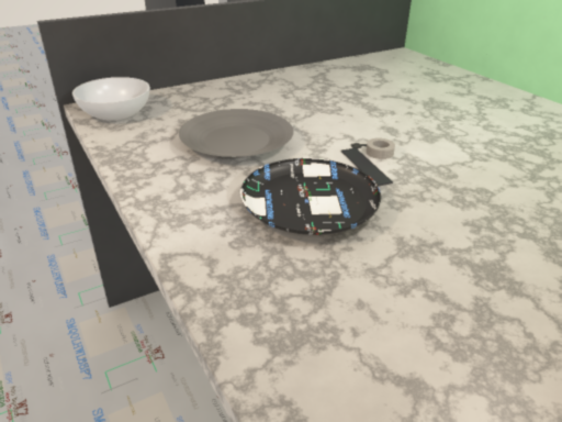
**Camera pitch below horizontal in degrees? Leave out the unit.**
34

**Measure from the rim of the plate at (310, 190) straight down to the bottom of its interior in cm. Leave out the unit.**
1.8

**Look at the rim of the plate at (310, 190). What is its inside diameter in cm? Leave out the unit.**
21.9

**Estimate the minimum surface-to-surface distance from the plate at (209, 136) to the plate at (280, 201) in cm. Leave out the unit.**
4.0

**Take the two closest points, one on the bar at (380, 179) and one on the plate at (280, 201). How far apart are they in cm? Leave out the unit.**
2.3

